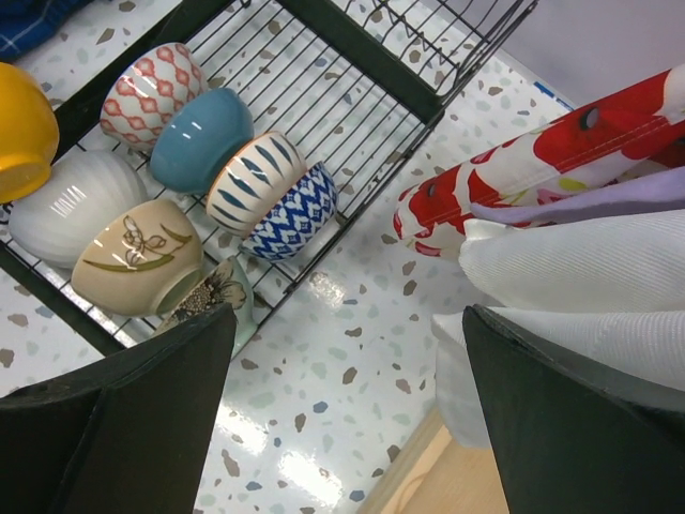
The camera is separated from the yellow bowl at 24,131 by 286 mm.
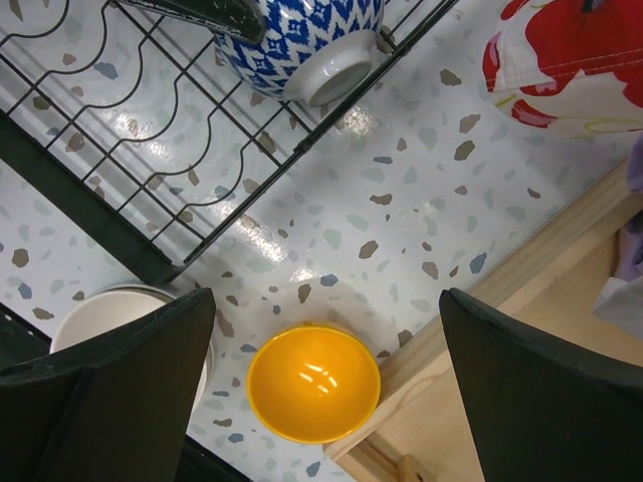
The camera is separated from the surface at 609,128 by 176 mm.
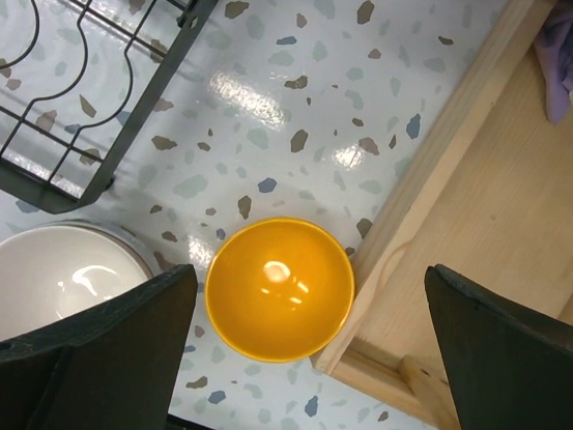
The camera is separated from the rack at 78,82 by 322 mm.
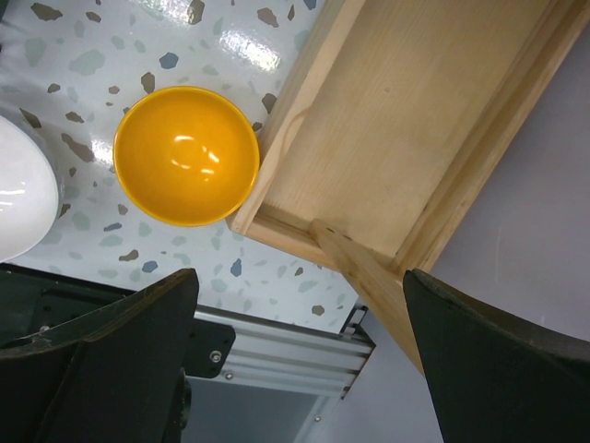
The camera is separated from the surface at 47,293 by 340 mm.
